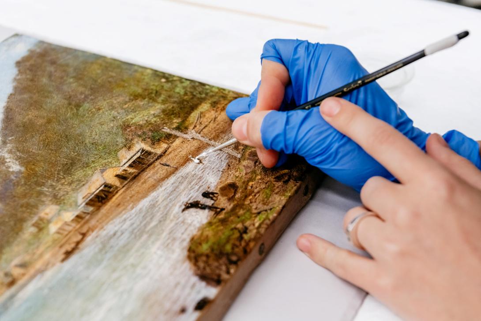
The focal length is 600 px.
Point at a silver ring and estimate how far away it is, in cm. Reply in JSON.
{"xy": [356, 222], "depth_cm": 33.1}
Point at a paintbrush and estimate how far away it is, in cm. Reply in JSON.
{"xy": [362, 80], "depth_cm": 34.7}
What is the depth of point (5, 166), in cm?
37.8
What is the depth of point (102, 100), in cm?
43.7
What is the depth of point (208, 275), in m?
0.32
